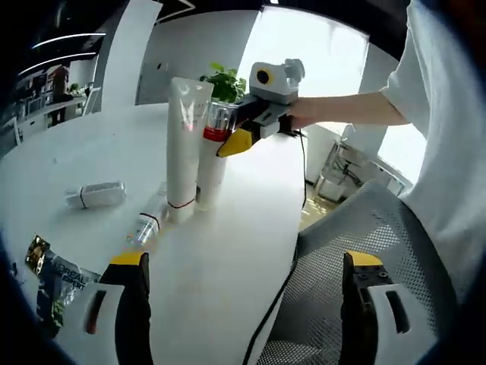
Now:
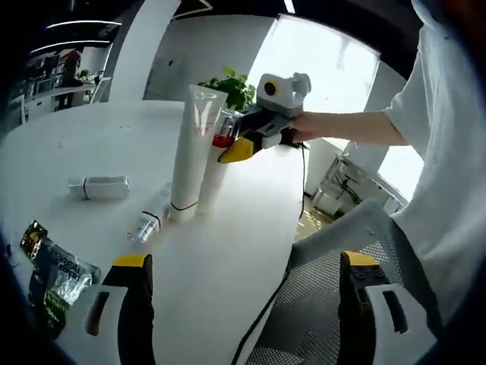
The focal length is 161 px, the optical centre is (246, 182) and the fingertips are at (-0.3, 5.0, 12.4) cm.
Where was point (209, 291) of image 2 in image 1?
[214, 289]
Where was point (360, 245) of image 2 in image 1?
[368, 229]
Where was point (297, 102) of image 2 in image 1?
[292, 88]
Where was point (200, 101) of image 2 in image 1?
[185, 94]
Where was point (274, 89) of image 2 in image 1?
[267, 77]
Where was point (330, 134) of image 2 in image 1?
[328, 118]
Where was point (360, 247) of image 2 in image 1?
[368, 231]
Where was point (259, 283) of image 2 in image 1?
[265, 276]
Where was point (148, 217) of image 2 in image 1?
[146, 218]
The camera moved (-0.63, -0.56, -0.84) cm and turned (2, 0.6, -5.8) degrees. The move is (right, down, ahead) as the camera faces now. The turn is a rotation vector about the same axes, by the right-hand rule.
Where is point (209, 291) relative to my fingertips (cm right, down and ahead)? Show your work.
In image 1: (214, 289)
Lens distortion: too large to triangulate
Depth by eye ≈ 15.3 cm
Right of the camera ≈ -4.2 cm
Down from the camera ≈ 12.7 cm
From the fingertips = (right, down, depth) - fingertips = (-4.2, 12.7, 15.3) - (-0.3, 5.0, 12.4) = (-3.9, 7.7, 2.9) cm
Is that point where the fingertips would close? no
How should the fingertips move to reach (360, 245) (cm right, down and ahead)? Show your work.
In image 1: (368, 229)
Lens distortion: too large to triangulate
Depth by eye ≈ 18.5 cm
Right of the camera ≈ 17.3 cm
Down from the camera ≈ 9.5 cm
From the fingertips = (right, down, depth) - fingertips = (17.3, 9.5, 18.5) - (-0.3, 5.0, 12.4) = (17.6, 4.5, 6.1) cm
Is that point where the fingertips would close? no
